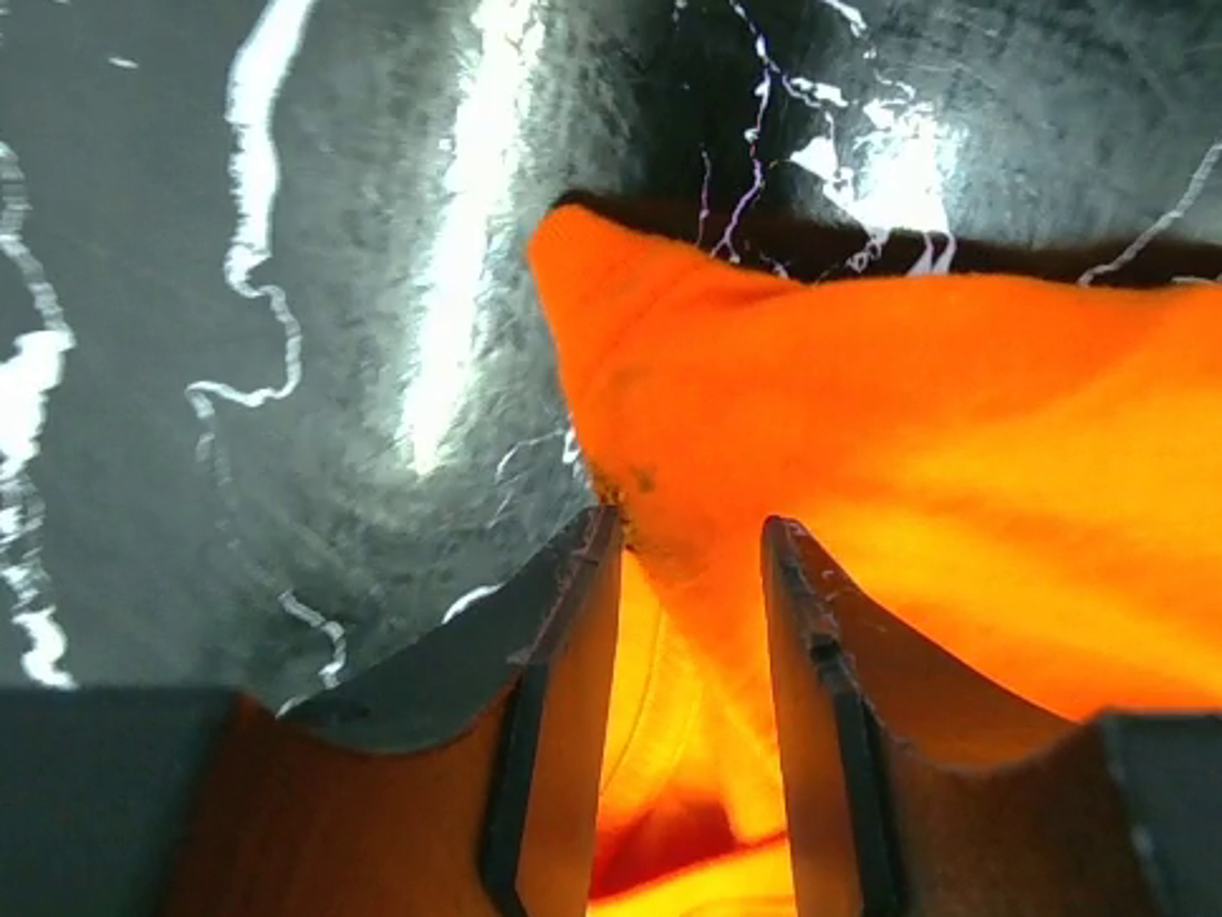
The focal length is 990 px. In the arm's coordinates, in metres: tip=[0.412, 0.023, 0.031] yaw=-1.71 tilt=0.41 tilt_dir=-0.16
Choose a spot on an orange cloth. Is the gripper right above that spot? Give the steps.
Orange cloth: pixel (1172, 496)
Where the gripper would land: (690, 493)
Offset right in the picture ≈ 0.078 m
Offset up in the picture ≈ 0.002 m
Picture right, in the arm's axes = (cos(yaw), sin(yaw)) = (cos(-1.71), sin(-1.71)) = (-0.139, -0.990)
Picture up, in the arm's axes = (-sin(yaw), cos(yaw)) = (0.990, -0.139)
Move = offset right × picture right + offset up × picture up = 0.078 × (-0.139, -0.990) + 0.002 × (0.990, -0.139) = (-0.009, -0.077) m
Goal = tip + move = (0.412, 0.023) + (-0.009, -0.077) = (0.403, -0.054) m
Distance to move = √((-0.009)² + (-0.077)²) = 0.078 m
Lined up (within 0.02 m)? 0.078 ≥ 0.02, so no
